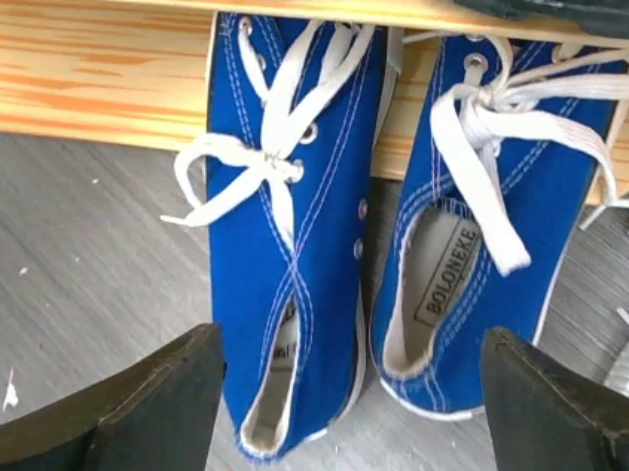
Operator: Say the depth of pixel (180, 349).
Options: 2.3 inches | 0.5 inches | 4.9 inches | 1.0 inches
Robot: 4.9 inches
Operator: depth from camera for pixel (124, 360)
Options: 8.6 inches | 17.7 inches | 25.4 inches | 12.4 inches
Robot: 12.4 inches
Operator: Pixel (558, 5) from pixel (433, 156), distance?
Options: 15.7 inches | 8.0 inches | 4.1 inches
Robot: 4.1 inches
